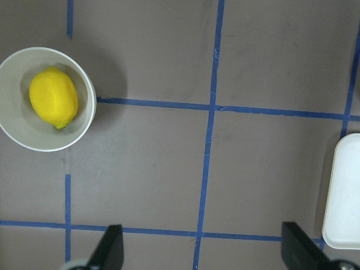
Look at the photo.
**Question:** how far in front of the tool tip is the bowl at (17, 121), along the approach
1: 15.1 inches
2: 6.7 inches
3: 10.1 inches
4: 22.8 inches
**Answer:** 3

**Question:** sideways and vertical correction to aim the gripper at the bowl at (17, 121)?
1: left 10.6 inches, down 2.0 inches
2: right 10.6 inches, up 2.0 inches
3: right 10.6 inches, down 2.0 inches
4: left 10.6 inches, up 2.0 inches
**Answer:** 4

